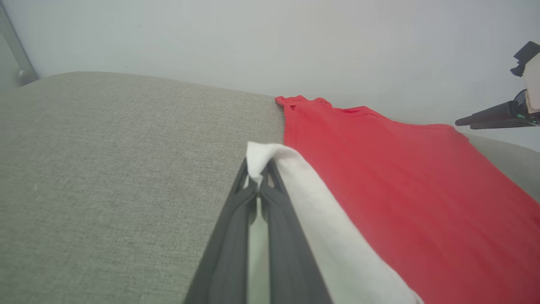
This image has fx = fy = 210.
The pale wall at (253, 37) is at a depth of 47.0 centimetres.
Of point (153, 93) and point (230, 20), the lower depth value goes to point (153, 93).
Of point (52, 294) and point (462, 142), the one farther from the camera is point (462, 142).
